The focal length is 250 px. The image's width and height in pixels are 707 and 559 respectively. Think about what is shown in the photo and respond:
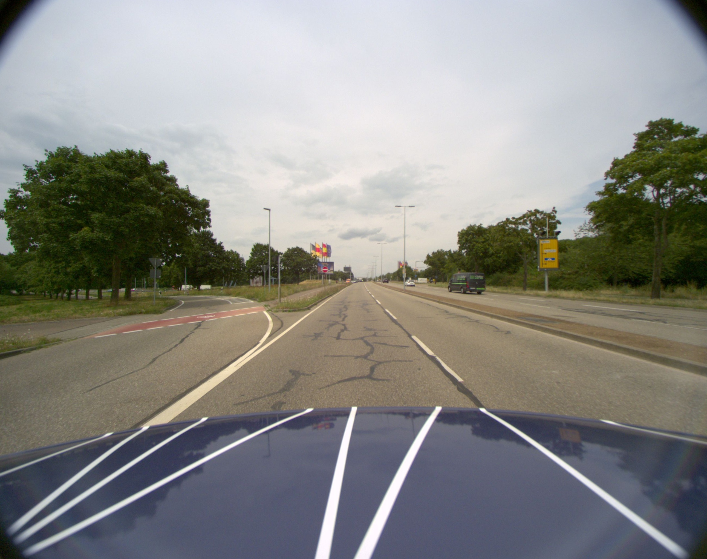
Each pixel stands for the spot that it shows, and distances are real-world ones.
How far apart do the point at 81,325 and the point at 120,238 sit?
937cm

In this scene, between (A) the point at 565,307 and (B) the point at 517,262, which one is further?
(B) the point at 517,262

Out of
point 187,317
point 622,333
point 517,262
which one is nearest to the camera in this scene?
point 622,333

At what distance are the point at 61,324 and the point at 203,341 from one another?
970 centimetres

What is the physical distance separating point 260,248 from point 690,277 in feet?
272

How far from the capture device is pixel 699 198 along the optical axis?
41.8 ft

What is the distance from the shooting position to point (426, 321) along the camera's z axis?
10214 millimetres

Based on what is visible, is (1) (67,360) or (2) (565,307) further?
(2) (565,307)

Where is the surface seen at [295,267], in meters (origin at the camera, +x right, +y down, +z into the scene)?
(-18.04, -3.77, 77.76)

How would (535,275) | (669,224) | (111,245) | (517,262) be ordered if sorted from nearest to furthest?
(111,245) < (669,224) < (535,275) < (517,262)

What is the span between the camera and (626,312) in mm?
13391

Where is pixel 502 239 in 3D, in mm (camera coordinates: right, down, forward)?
(16915, -4509, 28230)

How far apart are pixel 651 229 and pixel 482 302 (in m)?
12.7

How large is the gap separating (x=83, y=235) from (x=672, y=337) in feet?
83.9

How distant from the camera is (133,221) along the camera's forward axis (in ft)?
50.6

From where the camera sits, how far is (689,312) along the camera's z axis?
12619 millimetres

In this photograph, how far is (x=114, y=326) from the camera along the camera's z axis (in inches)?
435

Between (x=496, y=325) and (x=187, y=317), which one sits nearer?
(x=496, y=325)

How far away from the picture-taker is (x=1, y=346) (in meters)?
6.73

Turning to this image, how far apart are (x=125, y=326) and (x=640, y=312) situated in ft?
85.5

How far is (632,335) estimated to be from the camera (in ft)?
23.7

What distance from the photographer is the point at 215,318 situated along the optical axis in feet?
40.8

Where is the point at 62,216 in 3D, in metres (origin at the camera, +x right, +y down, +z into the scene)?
(-16.18, -3.47, 13.97)
